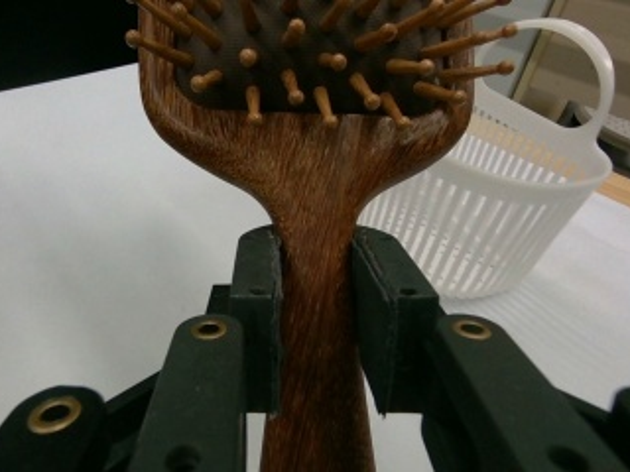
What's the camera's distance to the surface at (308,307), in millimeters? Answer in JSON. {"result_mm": 87}
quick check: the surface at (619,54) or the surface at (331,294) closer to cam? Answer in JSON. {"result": "surface at (331,294)"}
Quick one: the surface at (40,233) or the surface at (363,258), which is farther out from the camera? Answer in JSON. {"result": "surface at (40,233)"}
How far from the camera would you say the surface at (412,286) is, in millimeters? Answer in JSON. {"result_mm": 75}
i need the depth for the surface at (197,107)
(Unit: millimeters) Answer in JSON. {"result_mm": 86}
